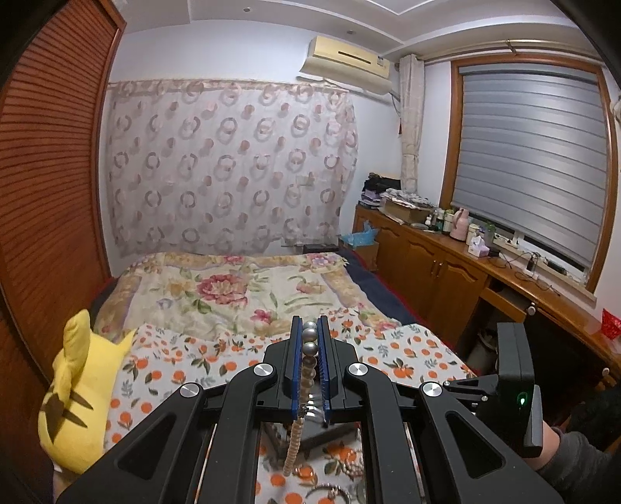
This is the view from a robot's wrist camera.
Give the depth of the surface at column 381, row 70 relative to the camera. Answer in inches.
64 inches
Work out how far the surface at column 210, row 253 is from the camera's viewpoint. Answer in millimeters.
2041 millimeters
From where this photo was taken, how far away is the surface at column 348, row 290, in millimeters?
1229 millimeters
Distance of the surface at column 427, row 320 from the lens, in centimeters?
158 centimeters
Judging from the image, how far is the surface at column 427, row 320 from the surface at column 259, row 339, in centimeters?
130 centimeters
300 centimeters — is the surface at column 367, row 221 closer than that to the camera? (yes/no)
yes
